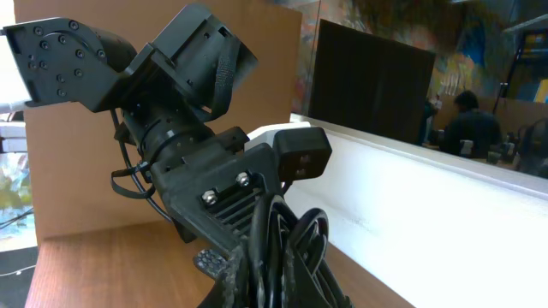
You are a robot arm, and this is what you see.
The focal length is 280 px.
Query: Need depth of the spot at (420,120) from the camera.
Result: ~1.54 m
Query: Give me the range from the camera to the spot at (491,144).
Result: ~2.81 m
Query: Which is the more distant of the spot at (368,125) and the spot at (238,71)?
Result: the spot at (368,125)
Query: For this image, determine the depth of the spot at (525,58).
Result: ~3.66 m
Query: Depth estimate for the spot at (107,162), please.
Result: ~0.79 m
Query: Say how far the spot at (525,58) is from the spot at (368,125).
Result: ~3.88 m
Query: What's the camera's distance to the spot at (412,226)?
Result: ~0.71 m
